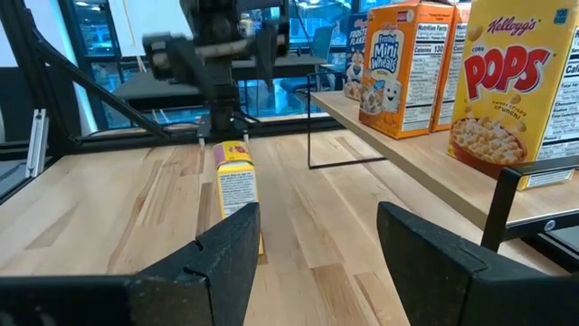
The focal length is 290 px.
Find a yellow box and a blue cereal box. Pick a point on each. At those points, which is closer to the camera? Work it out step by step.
Yellow box: pixel (236, 170), depth: about 30.1 cm
Blue cereal box: pixel (358, 18), depth: about 41.5 cm
Compare the depths: 30.1 < 41.5
Closer to the camera: yellow box
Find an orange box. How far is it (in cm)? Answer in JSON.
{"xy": [457, 33], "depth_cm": 26.5}
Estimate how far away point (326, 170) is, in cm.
57.2
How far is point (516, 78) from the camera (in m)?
0.186
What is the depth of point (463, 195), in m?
0.194
